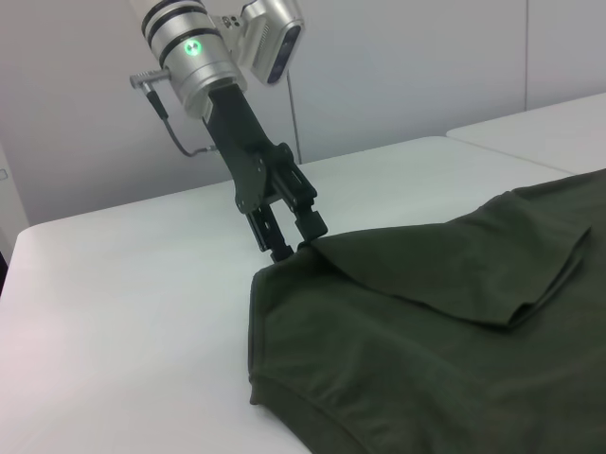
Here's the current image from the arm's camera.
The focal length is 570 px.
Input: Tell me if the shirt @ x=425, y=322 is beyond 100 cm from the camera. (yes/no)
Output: no
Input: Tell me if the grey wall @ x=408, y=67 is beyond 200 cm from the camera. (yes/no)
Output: no
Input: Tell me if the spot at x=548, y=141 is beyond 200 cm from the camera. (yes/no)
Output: no
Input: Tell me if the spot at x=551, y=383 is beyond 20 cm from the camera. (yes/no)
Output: yes
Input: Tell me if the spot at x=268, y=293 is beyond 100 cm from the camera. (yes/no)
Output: no
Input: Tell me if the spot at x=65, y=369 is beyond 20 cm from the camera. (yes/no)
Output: yes
